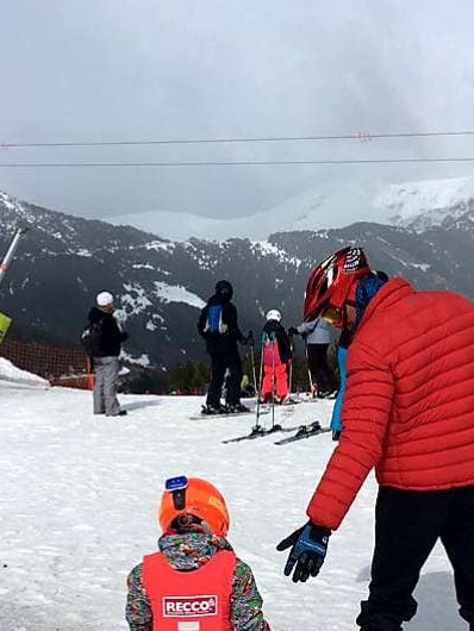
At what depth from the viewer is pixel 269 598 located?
5.35 m

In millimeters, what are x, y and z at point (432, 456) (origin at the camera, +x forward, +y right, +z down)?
(2889, 747, 539)

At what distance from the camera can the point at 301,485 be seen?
9.07 meters

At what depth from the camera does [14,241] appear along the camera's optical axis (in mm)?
22321

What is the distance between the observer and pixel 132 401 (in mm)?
17404

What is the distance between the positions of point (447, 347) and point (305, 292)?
33.7 inches

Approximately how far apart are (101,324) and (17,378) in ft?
32.2

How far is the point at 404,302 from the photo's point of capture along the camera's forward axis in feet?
9.93

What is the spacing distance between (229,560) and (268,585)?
302 cm

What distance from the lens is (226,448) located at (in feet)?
37.3

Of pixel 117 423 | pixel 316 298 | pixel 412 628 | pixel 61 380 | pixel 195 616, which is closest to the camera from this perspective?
pixel 195 616

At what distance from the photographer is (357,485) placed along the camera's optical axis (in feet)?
8.92

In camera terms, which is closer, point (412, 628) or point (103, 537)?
point (412, 628)

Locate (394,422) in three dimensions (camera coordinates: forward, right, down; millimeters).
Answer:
(2963, 612, 414)

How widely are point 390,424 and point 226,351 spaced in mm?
11388

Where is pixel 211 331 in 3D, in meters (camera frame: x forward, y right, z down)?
(13.95, -0.43, 0.31)

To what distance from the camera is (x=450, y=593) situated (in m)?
5.19

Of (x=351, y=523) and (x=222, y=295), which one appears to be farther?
(x=222, y=295)

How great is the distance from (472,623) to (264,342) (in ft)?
42.2

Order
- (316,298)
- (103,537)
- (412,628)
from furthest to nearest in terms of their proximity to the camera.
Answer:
(103,537), (412,628), (316,298)

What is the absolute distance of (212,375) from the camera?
1479cm

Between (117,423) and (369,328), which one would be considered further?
(117,423)

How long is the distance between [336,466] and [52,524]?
16.7ft
